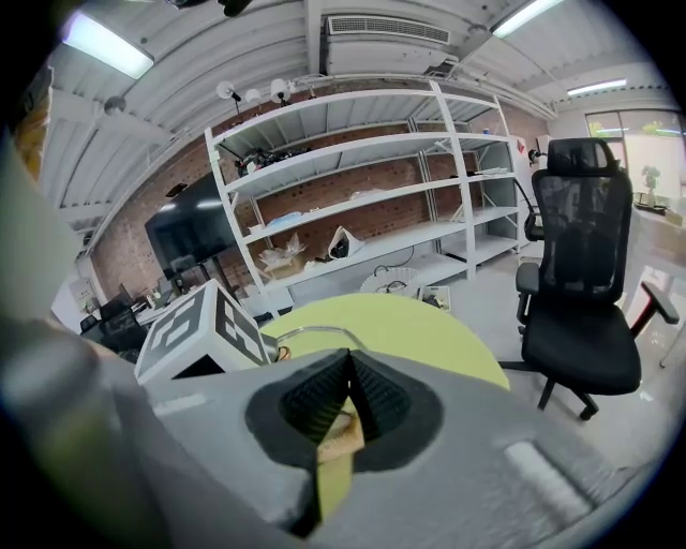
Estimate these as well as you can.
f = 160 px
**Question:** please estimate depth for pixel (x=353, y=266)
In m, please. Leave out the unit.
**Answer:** 1.98

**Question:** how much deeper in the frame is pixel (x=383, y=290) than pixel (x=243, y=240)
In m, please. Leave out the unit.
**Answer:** 0.24

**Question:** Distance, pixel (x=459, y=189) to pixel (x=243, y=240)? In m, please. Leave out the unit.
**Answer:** 2.66

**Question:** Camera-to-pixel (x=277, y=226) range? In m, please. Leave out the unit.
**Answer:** 1.12

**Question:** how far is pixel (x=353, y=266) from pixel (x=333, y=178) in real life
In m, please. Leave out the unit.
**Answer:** 1.05

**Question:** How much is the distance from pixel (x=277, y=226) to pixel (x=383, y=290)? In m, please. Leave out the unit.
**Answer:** 0.99

